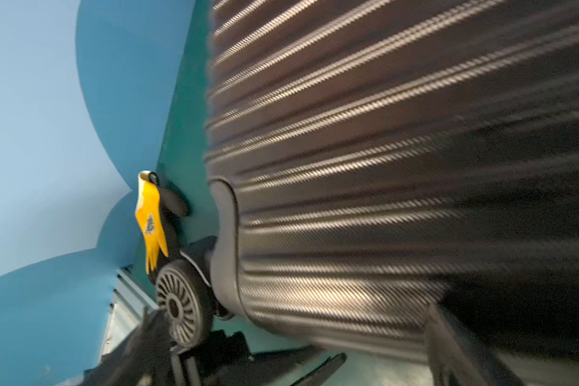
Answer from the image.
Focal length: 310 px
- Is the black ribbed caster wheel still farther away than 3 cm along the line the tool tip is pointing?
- yes
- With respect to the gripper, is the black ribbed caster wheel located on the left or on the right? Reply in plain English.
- Going by the photo, left.
